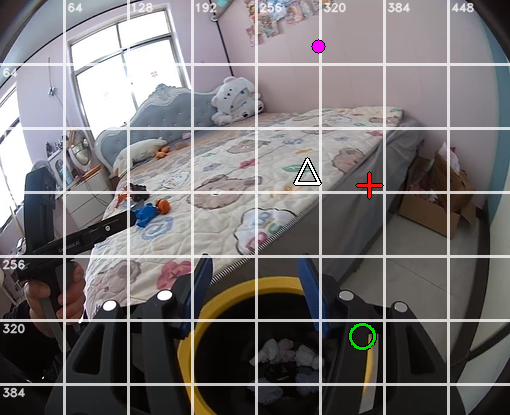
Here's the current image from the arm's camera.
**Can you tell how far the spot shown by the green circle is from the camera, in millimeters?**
53 millimeters.

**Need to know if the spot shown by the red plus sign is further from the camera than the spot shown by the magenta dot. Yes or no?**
No.

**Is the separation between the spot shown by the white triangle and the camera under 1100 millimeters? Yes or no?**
Yes.

